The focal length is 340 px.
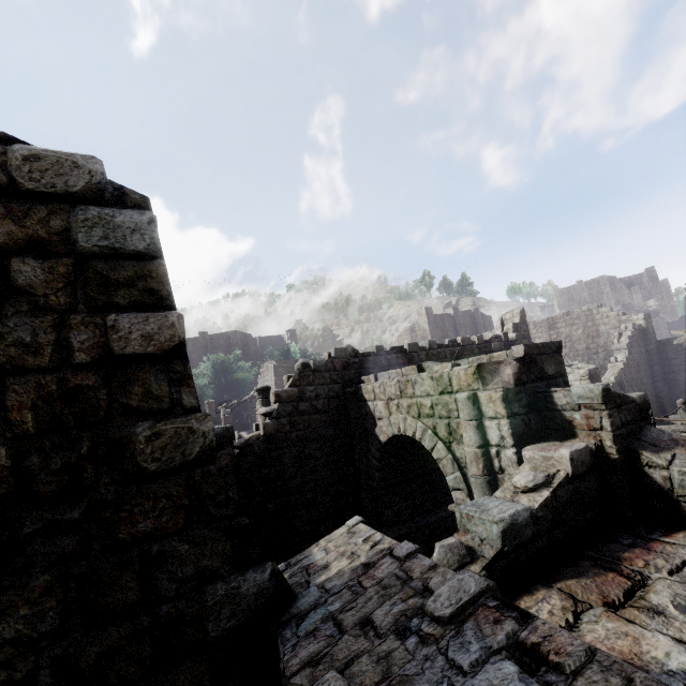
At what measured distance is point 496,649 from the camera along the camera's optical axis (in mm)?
1628

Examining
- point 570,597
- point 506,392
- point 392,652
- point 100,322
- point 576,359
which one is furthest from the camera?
point 576,359

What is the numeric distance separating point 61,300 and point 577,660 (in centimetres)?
384

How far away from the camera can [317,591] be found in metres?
3.08

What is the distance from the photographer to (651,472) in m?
5.14

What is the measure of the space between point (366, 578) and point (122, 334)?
2906mm

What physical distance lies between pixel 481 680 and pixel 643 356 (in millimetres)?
29285

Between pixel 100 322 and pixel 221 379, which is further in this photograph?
pixel 221 379

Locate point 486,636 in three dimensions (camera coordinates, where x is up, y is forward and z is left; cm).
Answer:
(-148, 173, -72)

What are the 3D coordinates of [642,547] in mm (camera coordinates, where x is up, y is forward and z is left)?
(-2702, 4539, -3965)

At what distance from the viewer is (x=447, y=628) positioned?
191cm

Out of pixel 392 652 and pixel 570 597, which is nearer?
pixel 392 652

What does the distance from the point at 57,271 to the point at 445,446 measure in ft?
22.8

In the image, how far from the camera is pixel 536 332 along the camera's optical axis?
30.2 meters

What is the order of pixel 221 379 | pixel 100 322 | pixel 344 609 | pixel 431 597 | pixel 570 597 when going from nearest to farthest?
pixel 431 597
pixel 344 609
pixel 100 322
pixel 570 597
pixel 221 379

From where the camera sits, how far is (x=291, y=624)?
280cm

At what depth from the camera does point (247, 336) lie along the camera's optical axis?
51.9 metres

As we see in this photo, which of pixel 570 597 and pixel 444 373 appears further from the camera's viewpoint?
pixel 444 373

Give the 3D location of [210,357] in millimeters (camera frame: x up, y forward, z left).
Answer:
(-1699, 40281, 15546)

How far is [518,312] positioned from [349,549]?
15.5 m

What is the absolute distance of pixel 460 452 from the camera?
6.93 meters

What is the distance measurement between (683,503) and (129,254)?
7561 mm

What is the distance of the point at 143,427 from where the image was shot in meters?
2.80
